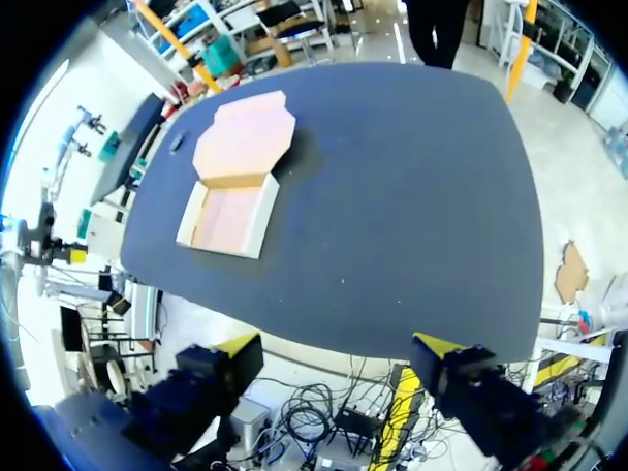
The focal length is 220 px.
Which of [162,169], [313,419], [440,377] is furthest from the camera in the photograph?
[313,419]

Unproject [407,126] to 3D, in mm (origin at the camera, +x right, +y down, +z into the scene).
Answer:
(174, -216, 354)

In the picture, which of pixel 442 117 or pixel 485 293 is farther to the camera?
pixel 442 117

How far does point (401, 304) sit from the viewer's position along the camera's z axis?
0.888ft

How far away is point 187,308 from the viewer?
133.3cm

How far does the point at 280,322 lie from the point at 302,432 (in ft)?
3.106

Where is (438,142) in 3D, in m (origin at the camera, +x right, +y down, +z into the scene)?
(0.223, -0.179, 0.325)

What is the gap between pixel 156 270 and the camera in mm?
460

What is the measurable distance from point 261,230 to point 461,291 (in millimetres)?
329

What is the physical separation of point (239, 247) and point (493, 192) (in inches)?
18.11

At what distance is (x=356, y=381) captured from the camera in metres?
0.804

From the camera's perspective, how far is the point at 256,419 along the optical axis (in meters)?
0.731

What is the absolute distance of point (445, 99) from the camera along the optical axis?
0.351m

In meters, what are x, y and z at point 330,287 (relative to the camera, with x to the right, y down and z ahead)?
(0.023, 0.076, 0.309)

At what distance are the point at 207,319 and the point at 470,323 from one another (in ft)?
4.781

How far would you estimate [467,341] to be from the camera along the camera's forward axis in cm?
22.2

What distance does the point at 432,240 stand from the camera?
0.282m

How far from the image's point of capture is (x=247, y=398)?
90.9 cm

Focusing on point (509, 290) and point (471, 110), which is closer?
point (509, 290)

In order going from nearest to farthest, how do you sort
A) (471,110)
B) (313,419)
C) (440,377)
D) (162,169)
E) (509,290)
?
(440,377)
(509,290)
(471,110)
(162,169)
(313,419)

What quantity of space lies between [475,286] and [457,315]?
0.051 m

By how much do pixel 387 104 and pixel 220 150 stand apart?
0.364 meters

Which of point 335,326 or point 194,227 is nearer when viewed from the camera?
point 335,326
